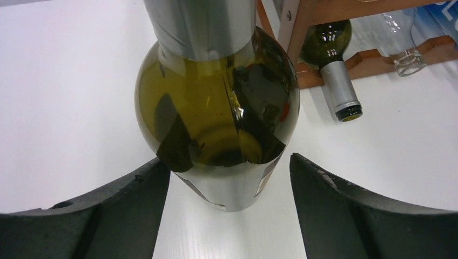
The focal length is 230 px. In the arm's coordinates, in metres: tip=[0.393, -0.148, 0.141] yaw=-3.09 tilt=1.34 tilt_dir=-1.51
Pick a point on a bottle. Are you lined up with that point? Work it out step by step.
Bottle: pixel (216, 90)
Where the gripper would land if it went straight down: (229, 159)
Error right in the image ~ -0.001 m
Error up in the image ~ -0.002 m
Image right, in the arm's axes = (cos(yaw), sin(yaw)) = (cos(-3.09), sin(-3.09)) = (-0.999, -0.052)
Image up, in the arm's axes = (-sin(yaw), cos(yaw)) = (0.052, -0.999)
Move = error right * image right + error up * image up = -0.001 * (-0.999, -0.052) + (-0.002) * (0.052, -0.999) = (0.001, 0.002) m
Target = tip + move = (0.393, -0.148) + (0.001, 0.002) = (0.394, -0.146) m
Distance to move = sqrt(0.001**2 + 0.002**2) = 0.002 m
Lined up (within 0.02 m)? 0.002 < 0.02, so yes
